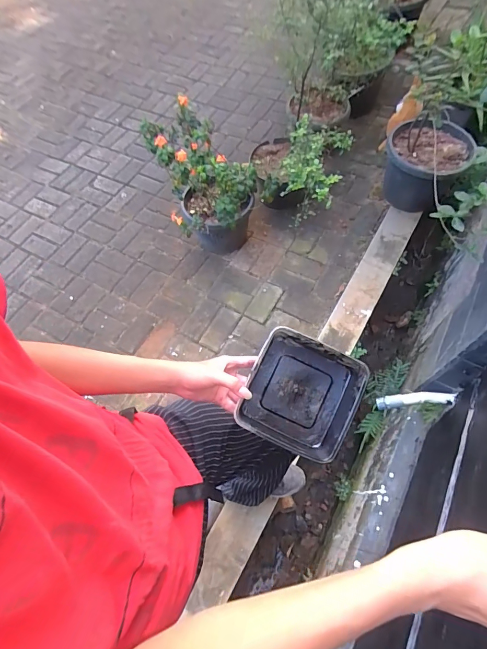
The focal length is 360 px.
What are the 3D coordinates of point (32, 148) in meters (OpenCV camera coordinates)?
(-1.298, -1.082, 2.198)

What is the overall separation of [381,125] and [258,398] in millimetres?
2293

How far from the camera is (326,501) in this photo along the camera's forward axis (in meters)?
1.598

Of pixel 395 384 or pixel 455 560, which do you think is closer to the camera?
pixel 455 560

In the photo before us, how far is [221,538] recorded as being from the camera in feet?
3.438

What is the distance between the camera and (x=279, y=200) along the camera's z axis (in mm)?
1931

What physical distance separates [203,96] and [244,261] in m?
1.446

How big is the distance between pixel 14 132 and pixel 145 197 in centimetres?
108.8

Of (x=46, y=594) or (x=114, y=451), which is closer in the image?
(x=46, y=594)

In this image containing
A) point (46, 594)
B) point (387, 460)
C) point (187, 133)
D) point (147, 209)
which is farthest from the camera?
point (147, 209)

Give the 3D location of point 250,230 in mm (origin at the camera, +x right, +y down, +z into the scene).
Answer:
(37, -492, 1862)

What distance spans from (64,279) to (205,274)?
0.691 metres

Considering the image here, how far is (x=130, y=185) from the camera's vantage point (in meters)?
2.031

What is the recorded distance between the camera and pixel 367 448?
1450 millimetres

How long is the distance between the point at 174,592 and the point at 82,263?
65.15 inches

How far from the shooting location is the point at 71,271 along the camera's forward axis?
5.793 feet

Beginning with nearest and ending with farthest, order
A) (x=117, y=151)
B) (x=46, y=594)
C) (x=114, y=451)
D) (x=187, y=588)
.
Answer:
(x=46, y=594) < (x=114, y=451) < (x=187, y=588) < (x=117, y=151)

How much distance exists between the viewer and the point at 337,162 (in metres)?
2.028

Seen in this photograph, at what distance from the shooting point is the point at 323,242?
5.787 feet

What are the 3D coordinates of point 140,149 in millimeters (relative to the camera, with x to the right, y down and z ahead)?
(-629, -1065, 2177)

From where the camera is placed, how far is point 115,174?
209.7 cm

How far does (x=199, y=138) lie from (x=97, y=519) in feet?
3.962

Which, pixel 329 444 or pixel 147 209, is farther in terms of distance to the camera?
pixel 147 209
